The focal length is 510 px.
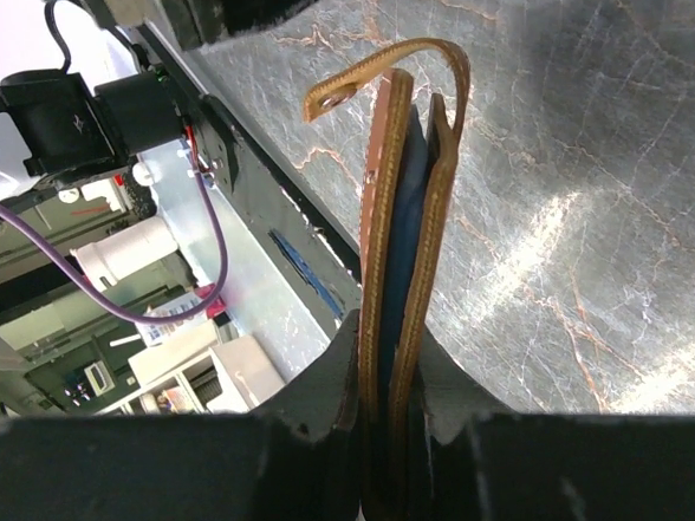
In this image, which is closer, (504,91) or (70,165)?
(504,91)

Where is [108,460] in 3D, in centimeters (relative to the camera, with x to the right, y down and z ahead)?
(-1.5, 1.3, 3.4)

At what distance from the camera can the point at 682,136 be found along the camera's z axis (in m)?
0.12

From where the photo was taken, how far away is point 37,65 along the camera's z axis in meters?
0.70

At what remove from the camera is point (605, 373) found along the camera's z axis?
0.592 feet

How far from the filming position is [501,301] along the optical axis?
0.21 meters

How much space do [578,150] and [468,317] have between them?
0.12m

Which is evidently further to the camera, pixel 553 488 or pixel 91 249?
pixel 91 249

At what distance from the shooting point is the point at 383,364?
0.09m

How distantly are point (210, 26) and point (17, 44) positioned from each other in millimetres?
734

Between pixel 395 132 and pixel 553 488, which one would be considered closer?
pixel 553 488

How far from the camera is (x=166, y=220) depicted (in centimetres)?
97.9

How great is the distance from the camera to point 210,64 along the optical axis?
39.0 cm

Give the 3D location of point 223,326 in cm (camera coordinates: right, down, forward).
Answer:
(-20.3, 11.0, 87.0)

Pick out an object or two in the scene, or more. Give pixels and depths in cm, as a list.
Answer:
- flat tan-brown leather card holder [375, 212]: 7.5 cm

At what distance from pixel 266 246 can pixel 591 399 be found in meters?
0.33

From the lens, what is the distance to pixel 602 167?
0.469 ft

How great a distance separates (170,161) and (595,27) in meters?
0.63
